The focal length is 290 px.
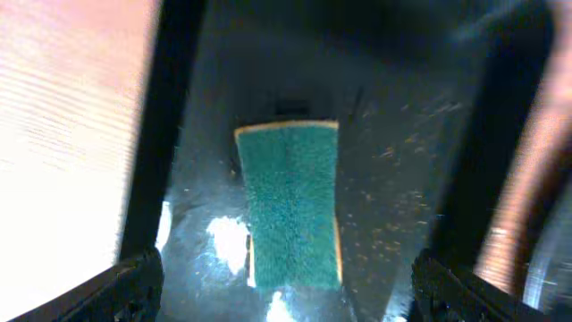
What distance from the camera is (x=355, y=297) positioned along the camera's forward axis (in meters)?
0.195

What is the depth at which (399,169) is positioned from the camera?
0.184 metres

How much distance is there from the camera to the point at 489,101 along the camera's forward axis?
172 mm

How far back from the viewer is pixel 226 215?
0.185m

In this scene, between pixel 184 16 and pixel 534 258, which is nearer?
pixel 184 16

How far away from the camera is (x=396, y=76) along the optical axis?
17.6 cm

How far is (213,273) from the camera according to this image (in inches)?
7.49

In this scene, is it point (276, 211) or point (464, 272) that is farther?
point (276, 211)

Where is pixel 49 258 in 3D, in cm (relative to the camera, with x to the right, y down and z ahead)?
(-15.6, 6.4, 18.8)

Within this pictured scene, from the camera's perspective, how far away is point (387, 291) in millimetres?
195

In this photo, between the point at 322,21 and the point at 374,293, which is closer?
the point at 322,21

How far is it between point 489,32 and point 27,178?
299mm

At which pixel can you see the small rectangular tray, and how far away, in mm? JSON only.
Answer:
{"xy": [403, 179], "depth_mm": 184}

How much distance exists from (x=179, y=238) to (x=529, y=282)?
0.230 metres

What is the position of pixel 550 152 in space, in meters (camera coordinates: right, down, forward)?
(0.169, -0.006, 0.185)

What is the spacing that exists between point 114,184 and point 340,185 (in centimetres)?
14.2

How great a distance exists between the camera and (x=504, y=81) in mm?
173

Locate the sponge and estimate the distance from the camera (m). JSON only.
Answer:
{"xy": [290, 206], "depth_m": 0.158}

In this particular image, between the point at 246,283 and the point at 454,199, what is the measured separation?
0.143 metres
